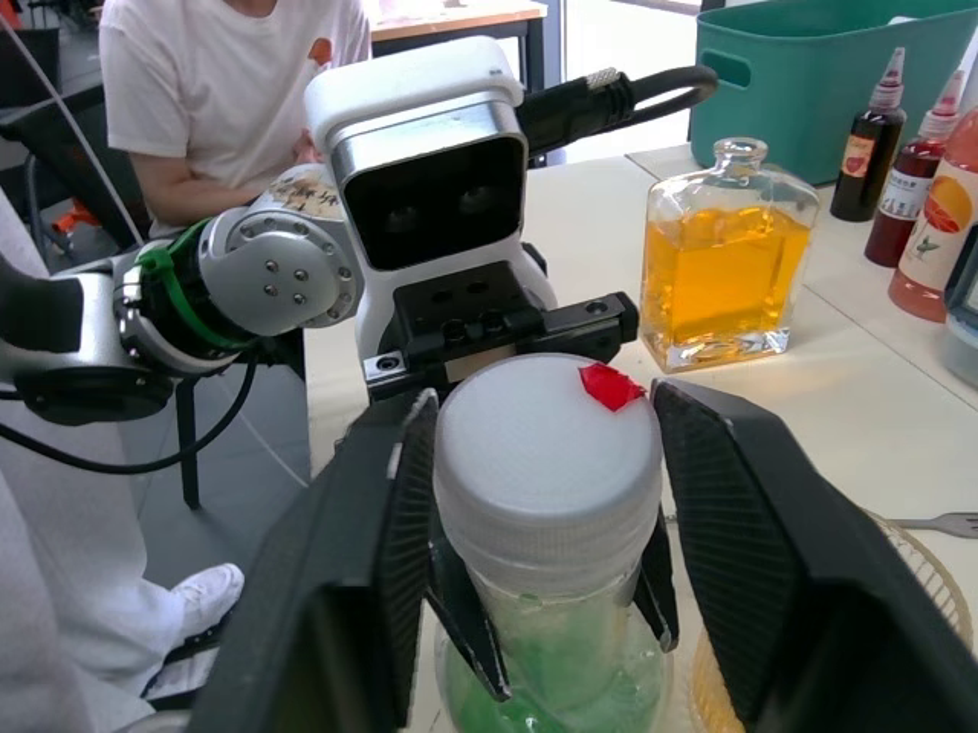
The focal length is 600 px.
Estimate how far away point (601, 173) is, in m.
0.666
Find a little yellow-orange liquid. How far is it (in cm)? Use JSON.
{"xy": [722, 268], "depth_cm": 36.0}
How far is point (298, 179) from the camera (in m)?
0.243
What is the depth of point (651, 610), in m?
0.120
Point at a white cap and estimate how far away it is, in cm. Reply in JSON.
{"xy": [547, 477], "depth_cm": 9.1}
